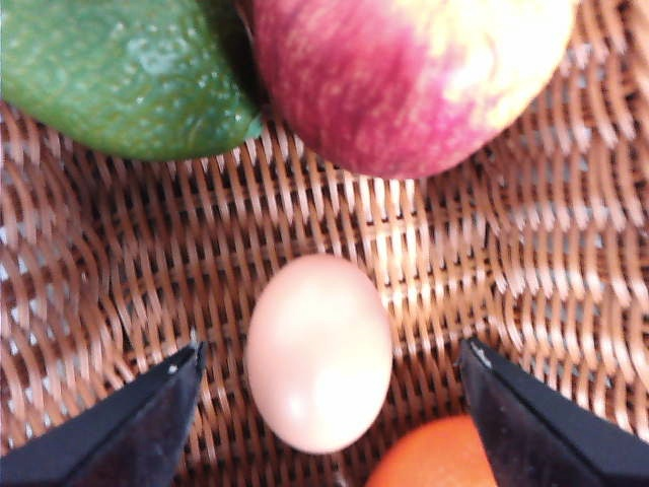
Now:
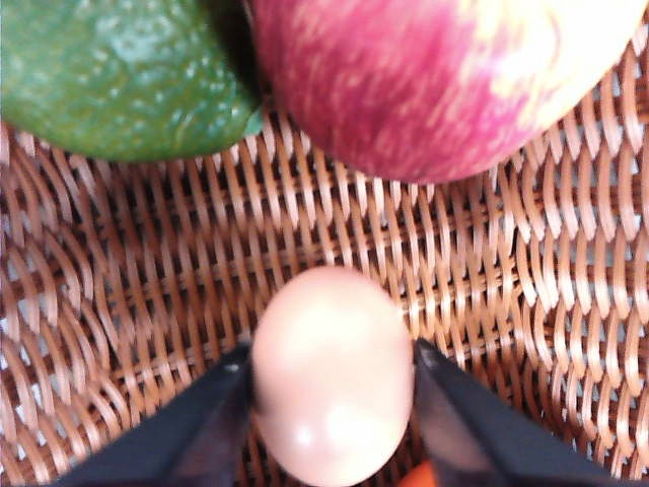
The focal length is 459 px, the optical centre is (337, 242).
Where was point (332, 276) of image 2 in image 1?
[319, 263]
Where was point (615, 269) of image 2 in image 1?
[571, 256]
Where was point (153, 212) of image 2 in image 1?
[164, 209]
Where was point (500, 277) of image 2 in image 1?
[474, 268]
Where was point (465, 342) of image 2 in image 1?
[444, 327]
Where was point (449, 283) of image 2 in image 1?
[429, 273]
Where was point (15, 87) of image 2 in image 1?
[59, 95]
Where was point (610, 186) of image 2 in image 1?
[564, 182]
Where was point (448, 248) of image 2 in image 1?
[427, 241]
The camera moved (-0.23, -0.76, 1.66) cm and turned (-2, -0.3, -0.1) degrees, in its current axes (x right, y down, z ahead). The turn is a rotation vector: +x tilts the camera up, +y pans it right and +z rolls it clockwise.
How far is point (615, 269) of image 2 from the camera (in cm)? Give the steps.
Same point in image 1: (571, 256)
Lens distortion: small
Without the rotation = (571, 256) rotated by (2, 0.3, 0.1) degrees = (574, 240)
Parallax in x = 574 − 615 = -41 px
Pixels from centre = 574 − 337 = 237 px
Depth = (focal length × move right − pixels from centre × move ahead) ÷ parallax = (459 × (-0.23) − 237 × 1.66) ÷ (-41) = (-105.57 − 393.42) ÷ (-41) = -498.99 ÷ (-41) = 12.2 cm
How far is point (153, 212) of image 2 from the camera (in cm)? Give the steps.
Same point in image 1: (164, 209)
Lens distortion: small
Without the rotation = (164, 209) rotated by (2, 0.3, 0.1) degrees = (166, 193)
Parallax in y = 193 − 212 = -19 px
Pixels from centre = 193 − 242 = -49 px
Depth = (focal length × move down − pixels from centre × move ahead) ÷ parallax = (459 × (-0.76) − (-49) × 1.66) ÷ (-19) = (-348.84 − (-81.34)) ÷ (-19) = -267.5 ÷ (-19) = 14.1 cm
